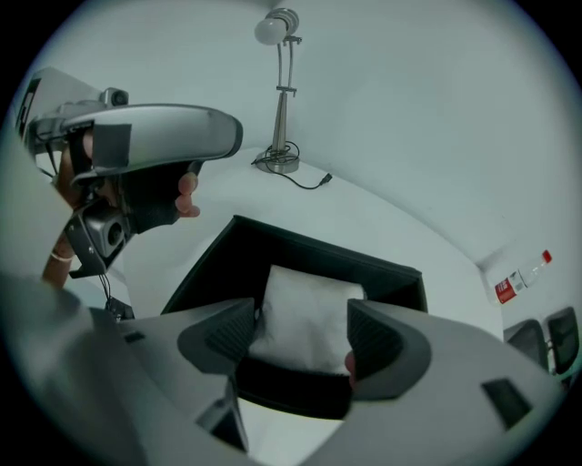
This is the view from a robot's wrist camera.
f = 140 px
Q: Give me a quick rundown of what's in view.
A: A gripper's two dark-padded fingers are at a white packet-like item in an open black box on a white table. A desk lamp with a loose cable stands at the back, and a bottle with a red cap is off to the right. On the left, a hand is holding another gripper device.
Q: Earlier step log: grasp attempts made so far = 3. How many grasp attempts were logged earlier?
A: 3 attempts
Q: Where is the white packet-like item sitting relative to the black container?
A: The white item is inside the open black box.
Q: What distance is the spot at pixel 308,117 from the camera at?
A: Looks like 421 millimeters.
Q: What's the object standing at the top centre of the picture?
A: A desk lamp
